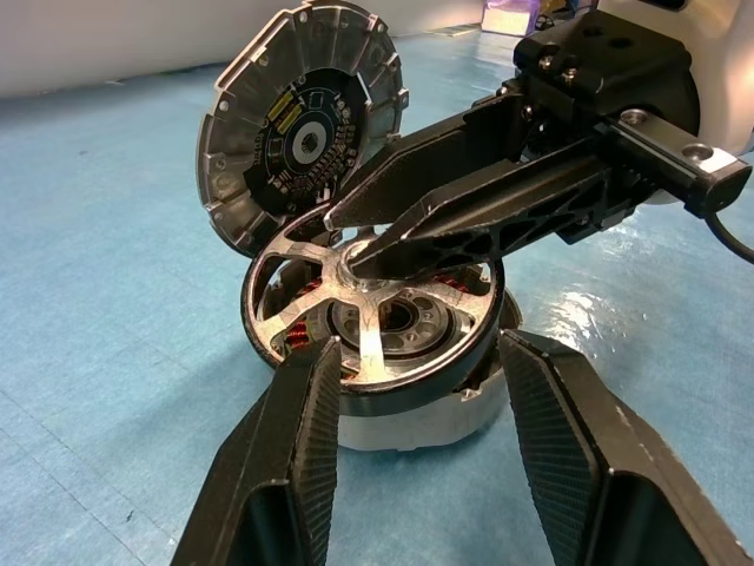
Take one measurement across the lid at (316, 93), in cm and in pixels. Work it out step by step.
Real size ≈ 8.0 cm
Edges: (203, 203), (386, 26)
Size in the image = √((386 − 203)² + (203 − 26)²) = 255 px
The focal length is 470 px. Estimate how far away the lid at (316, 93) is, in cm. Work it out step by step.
Depth = focal length × real size ÷ size in the image = 470 × 8.0 ÷ 255 = 14.7 cm
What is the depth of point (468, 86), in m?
0.565
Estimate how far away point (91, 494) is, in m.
0.135
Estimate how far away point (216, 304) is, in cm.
20.7
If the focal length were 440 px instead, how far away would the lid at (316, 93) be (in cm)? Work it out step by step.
Depth = focal length × real size ÷ size in the image = 440 × 8.0 ÷ 255 = 13.8 cm
